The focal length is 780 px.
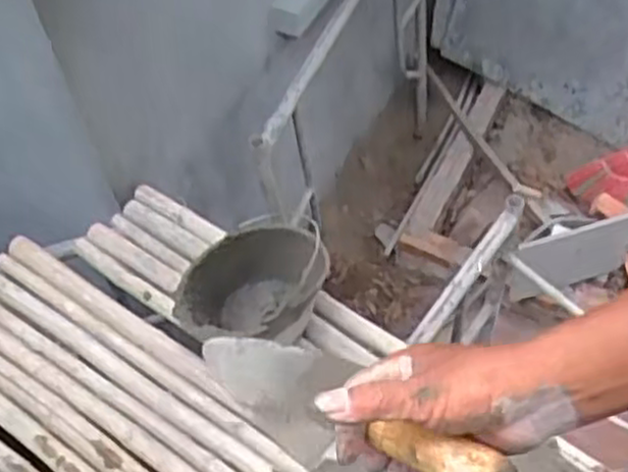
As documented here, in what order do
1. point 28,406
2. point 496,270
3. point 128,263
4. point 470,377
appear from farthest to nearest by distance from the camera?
point 496,270
point 128,263
point 28,406
point 470,377

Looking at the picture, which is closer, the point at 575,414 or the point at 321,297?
the point at 575,414

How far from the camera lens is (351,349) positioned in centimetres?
168.7

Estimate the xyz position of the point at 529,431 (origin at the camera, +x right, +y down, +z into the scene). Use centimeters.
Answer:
(12.6, 11.4, 44.5)

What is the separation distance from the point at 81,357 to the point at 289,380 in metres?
1.173

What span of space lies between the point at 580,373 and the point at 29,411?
4.594 ft

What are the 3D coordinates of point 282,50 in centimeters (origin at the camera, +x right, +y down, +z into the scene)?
(-11.0, -67.0, 290.7)

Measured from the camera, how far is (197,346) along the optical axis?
1665 millimetres

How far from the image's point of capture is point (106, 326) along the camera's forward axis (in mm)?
1726

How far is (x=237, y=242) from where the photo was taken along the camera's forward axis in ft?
5.378

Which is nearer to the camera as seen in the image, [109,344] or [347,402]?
[347,402]

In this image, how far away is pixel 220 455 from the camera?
1526 mm

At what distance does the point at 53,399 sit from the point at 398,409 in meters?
1.326

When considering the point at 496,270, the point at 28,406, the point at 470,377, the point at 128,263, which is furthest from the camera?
the point at 496,270

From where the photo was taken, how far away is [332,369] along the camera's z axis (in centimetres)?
62.1

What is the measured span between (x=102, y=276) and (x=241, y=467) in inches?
23.64

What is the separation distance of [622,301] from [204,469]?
1219 mm

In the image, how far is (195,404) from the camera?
1589mm

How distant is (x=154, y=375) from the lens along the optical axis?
164.4 centimetres

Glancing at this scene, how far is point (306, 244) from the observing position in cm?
165.9

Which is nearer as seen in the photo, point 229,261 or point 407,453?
point 407,453

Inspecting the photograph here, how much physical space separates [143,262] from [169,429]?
0.459m

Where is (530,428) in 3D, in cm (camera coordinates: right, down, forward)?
(12.6, 11.2, 44.4)
